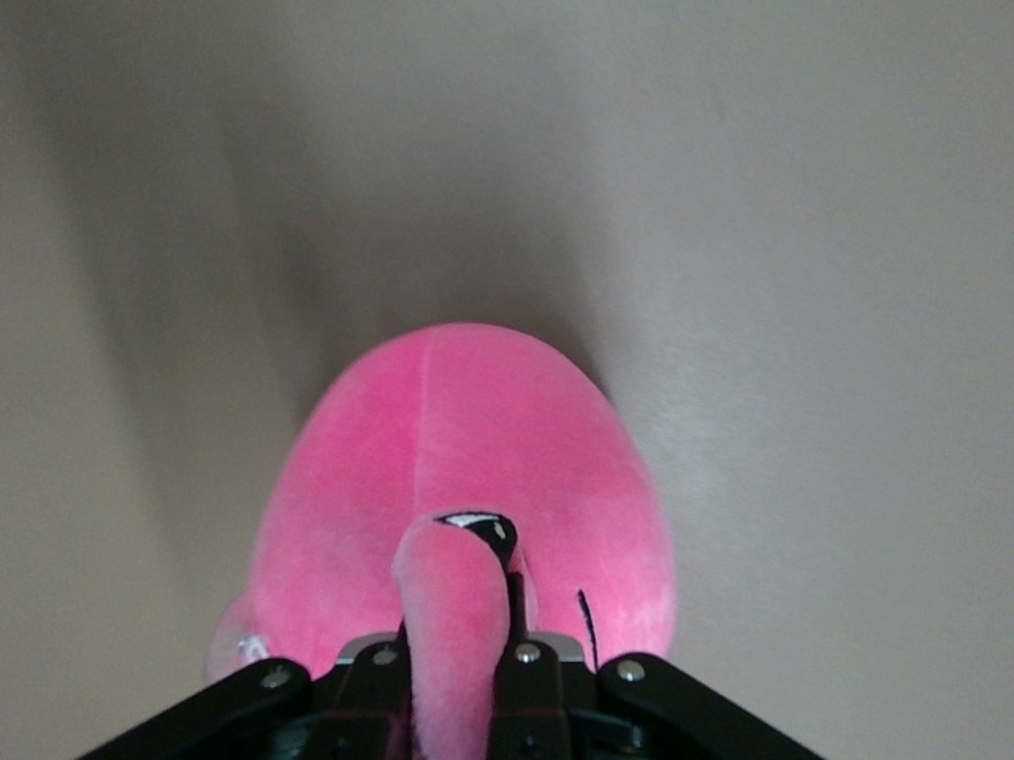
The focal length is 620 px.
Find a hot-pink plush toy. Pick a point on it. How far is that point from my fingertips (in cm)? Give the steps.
Where the fingertips would meet: at (470, 605), depth: about 16.4 cm
Hot-pink plush toy: at (460, 418), depth: about 18.7 cm
Ahead = object depth - fingertip depth = 18.7 - 16.4 = 2.3 cm
Right of the fingertips: about -0.5 cm
Down from the fingertips: about -4.9 cm
Straight-line distance = sqrt(ahead^2 + right^2 + down^2) = sqrt(2.3^2 + (-0.5)^2 + (-4.9)^2) = 5.4 cm
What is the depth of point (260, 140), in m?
0.298
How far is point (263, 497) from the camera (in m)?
0.314
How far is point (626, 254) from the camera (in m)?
0.280
